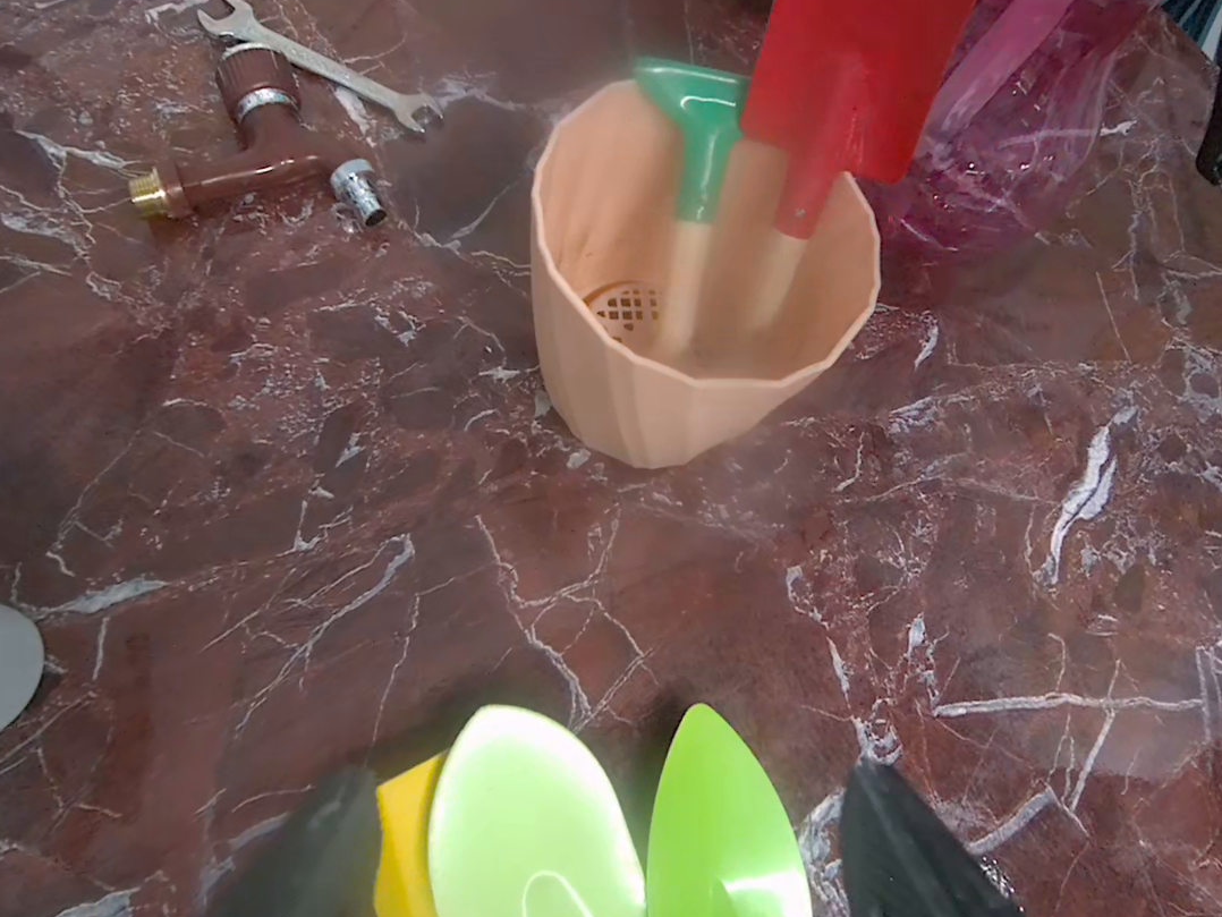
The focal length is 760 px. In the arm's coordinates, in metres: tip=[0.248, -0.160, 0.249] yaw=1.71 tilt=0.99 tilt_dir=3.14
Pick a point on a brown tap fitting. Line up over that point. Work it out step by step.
Brown tap fitting: at (286, 153)
Going straight down, the gripper lands at: (483, 809)
Offset right in the picture: about -0.121 m
Offset up in the picture: about 0.274 m
Picture right, in the arm's axes = (cos(yaw), sin(yaw)) = (cos(1.71), sin(1.71)) = (-0.139, 0.990)
Picture up, in the arm's axes = (-sin(yaw), cos(yaw)) = (-0.990, -0.139)
Move = offset right * picture right + offset up * picture up = -0.121 * (-0.139, 0.990) + 0.274 * (-0.990, -0.139) = (-0.254, -0.158) m
Goal = tip + move = (0.248, -0.160) + (-0.254, -0.158) = (-0.006, -0.318) m
Length of the move = sqrt((-0.254)^2 + (-0.158)^2) = 0.299 m
Lined up to begin with (within 0.02 m)? 0.299 >= 0.02, so no
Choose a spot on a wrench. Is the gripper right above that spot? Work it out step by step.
Wrench: at (415, 105)
Going straight down, the gripper lands at: (483, 809)
Offset right in the picture: about -0.063 m
Offset up in the picture: about 0.333 m
Picture right, in the arm's axes = (cos(yaw), sin(yaw)) = (cos(1.71), sin(1.71)) = (-0.139, 0.990)
Picture up, in the arm's axes = (-sin(yaw), cos(yaw)) = (-0.990, -0.139)
Move = offset right * picture right + offset up * picture up = -0.063 * (-0.139, 0.990) + 0.333 * (-0.990, -0.139) = (-0.321, -0.109) m
Goal = tip + move = (0.248, -0.160) + (-0.321, -0.109) = (-0.073, -0.269) m
Length of the move = sqrt((-0.321)^2 + (-0.109)^2) = 0.339 m
Lined up (within 0.02 m)? 0.339 >= 0.02, so no
